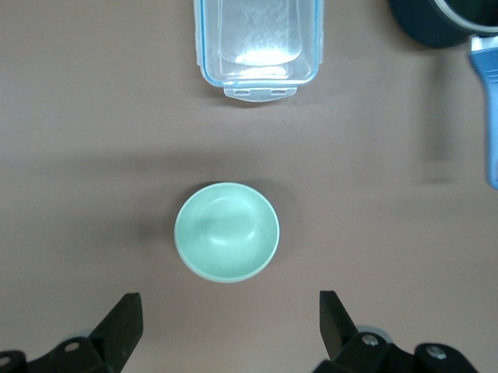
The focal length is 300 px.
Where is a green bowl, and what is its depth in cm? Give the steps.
Pixel: (227, 229)
Edges: (174, 232), (278, 232)
Apparent span = 278 - 174 = 104 px
True span ≈ 13.8 cm
Depth = focal length · true span / apparent span = 300 · 13.8 / 104 = 39.8 cm
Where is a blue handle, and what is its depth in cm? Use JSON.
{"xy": [485, 60], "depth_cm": 32.4}
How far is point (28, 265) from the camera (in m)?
0.430
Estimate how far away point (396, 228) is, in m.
0.449
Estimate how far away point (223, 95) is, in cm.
40.0
